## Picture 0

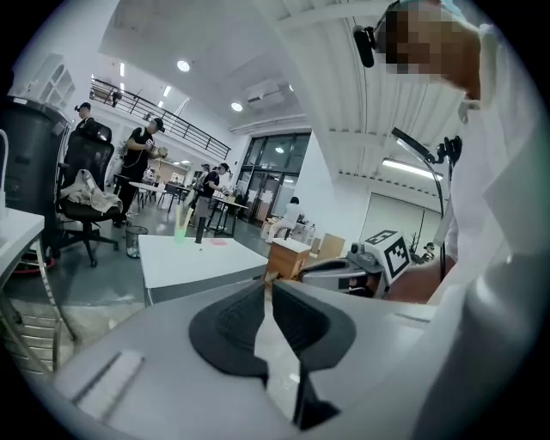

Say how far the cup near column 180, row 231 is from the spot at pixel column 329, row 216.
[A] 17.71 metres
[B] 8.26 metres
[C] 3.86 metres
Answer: [C] 3.86 metres
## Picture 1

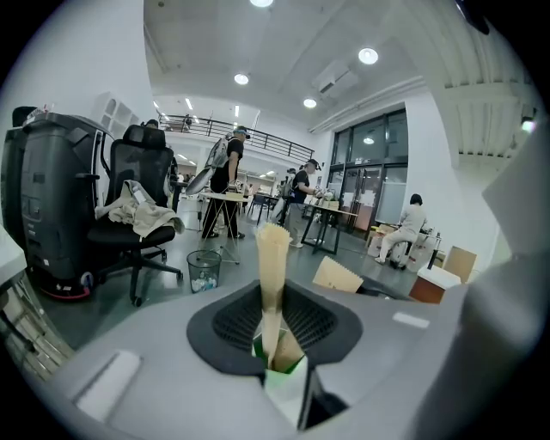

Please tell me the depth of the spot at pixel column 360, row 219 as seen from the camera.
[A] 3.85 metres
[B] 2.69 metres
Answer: [A] 3.85 metres
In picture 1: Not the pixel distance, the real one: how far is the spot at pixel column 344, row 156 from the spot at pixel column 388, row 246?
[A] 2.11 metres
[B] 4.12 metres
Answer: [B] 4.12 metres
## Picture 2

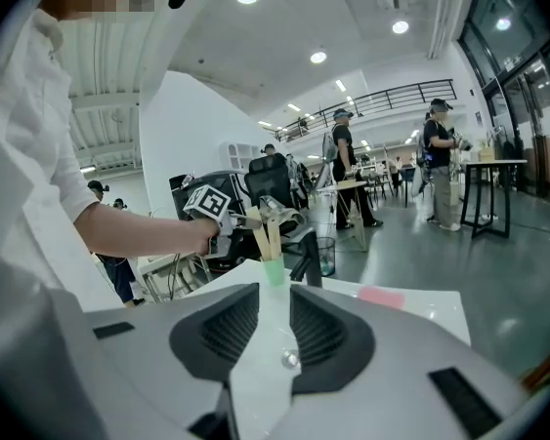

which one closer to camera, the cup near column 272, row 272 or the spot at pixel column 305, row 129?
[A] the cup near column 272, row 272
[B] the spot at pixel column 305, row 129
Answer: [A] the cup near column 272, row 272
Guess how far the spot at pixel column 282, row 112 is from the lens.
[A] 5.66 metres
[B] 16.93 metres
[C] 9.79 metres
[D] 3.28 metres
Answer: [A] 5.66 metres
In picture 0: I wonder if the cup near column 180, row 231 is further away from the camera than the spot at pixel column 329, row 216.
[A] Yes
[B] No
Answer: [B] No
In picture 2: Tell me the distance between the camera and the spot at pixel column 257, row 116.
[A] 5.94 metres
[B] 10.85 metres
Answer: [A] 5.94 metres
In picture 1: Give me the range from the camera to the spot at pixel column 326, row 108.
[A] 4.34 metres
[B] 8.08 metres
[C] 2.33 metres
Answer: [A] 4.34 metres
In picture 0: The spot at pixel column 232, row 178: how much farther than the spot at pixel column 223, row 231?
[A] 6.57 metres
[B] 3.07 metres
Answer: [B] 3.07 metres
